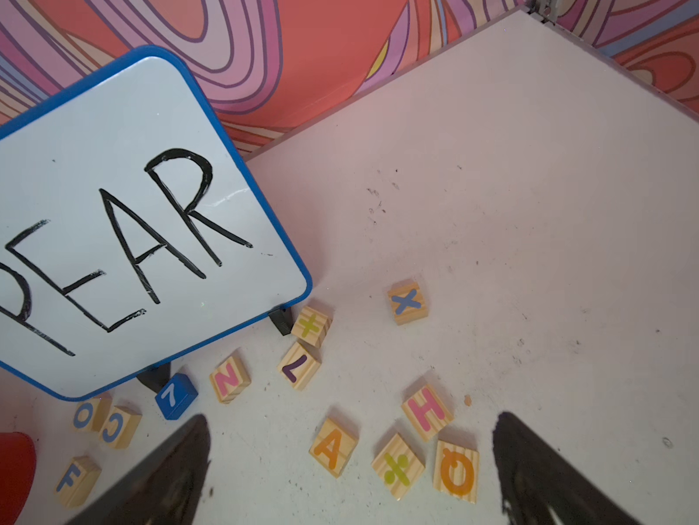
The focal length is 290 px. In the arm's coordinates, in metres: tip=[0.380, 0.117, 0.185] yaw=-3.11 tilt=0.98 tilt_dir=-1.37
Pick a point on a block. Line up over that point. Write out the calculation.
Block: at (399, 467)
Spot straight below the gripper: (411, 431)
Offset right in the image ≈ -0.011 m
Offset up in the image ≈ -0.024 m
Image right, in the arm's axes = (cos(yaw), sin(yaw)) = (cos(-3.11), sin(-3.11)) = (-1.000, -0.032)
Image up, in the arm's axes = (-sin(yaw), cos(yaw)) = (0.032, -1.000)
Move = offset right * image right + offset up * image up = -0.011 * (-1.000, -0.032) + (-0.024) * (0.032, -1.000) = (0.010, 0.024) m
Target = tip + move = (0.380, 0.117) + (0.010, 0.024) = (0.390, 0.141) m
Distance to move = sqrt(0.010^2 + 0.024^2) = 0.026 m
Lined up before the move (within 0.02 m)? 0.026 >= 0.02, so no
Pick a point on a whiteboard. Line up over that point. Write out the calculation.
Whiteboard: at (122, 250)
Spot straight below the gripper: (411, 431)
Offset right in the image ≈ -0.223 m
Offset up in the image ≈ 0.125 m
Image right, in the arm's axes = (cos(yaw), sin(yaw)) = (cos(-3.11), sin(-3.11)) = (-1.000, -0.032)
Image up, in the arm's axes = (-sin(yaw), cos(yaw)) = (0.032, -1.000)
Move = offset right * image right + offset up * image up = -0.223 * (-1.000, -0.032) + 0.125 * (0.032, -1.000) = (0.227, -0.118) m
Target = tip + move = (0.380, 0.117) + (0.227, -0.118) = (0.607, -0.001) m
Distance to move = sqrt(0.227^2 + (-0.118)^2) = 0.256 m
Lined up before the move (within 0.02 m)? 0.256 >= 0.02, so no
